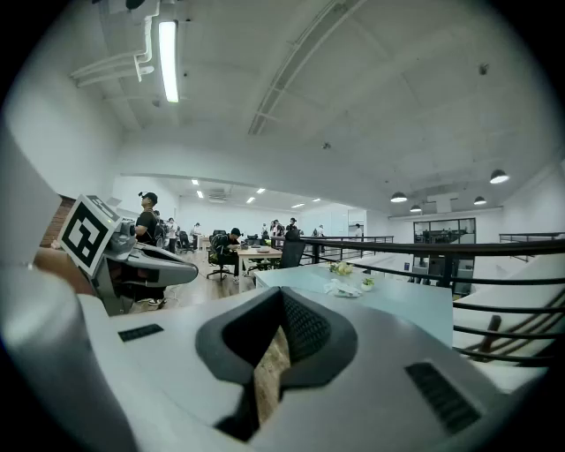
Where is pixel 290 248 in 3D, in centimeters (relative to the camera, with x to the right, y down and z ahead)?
(9.3, 37.0, 192.3)

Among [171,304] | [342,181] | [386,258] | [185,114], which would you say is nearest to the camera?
[171,304]

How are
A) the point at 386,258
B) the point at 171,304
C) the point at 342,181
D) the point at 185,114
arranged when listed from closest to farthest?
1. the point at 171,304
2. the point at 185,114
3. the point at 342,181
4. the point at 386,258

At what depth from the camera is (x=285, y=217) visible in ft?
23.45

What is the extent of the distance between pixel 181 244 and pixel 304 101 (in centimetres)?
672.2

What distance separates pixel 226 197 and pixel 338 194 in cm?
508.1

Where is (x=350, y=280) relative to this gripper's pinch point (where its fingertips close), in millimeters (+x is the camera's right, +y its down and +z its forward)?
(489, 356, 746)

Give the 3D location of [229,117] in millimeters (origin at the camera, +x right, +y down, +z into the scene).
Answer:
(-1147, -2220, 2252)

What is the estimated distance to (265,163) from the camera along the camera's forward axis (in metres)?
2.94

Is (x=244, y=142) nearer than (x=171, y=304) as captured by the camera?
No

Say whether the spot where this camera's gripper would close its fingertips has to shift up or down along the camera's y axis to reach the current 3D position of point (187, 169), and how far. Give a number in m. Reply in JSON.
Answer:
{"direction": "up", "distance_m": 1.119}

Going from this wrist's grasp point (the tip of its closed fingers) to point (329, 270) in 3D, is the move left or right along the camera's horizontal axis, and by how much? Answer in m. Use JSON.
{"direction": "right", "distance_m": 0.415}

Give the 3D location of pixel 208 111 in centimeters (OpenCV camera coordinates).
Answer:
(-152.5, -227.7, 202.2)

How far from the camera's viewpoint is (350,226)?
5430mm

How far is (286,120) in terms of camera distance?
2515mm

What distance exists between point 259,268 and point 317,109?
12.450 feet

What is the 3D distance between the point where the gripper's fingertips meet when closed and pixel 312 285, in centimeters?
78.8

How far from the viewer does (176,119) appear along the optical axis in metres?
2.00

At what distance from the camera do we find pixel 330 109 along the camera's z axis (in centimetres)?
213.1

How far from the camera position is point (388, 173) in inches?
148.47

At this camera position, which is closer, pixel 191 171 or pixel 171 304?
pixel 171 304

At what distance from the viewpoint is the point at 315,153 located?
339.6 cm

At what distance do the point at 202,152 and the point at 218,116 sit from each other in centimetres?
84.5

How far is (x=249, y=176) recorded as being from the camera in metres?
2.82

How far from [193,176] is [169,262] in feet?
9.41

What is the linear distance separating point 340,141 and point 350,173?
4.400 feet
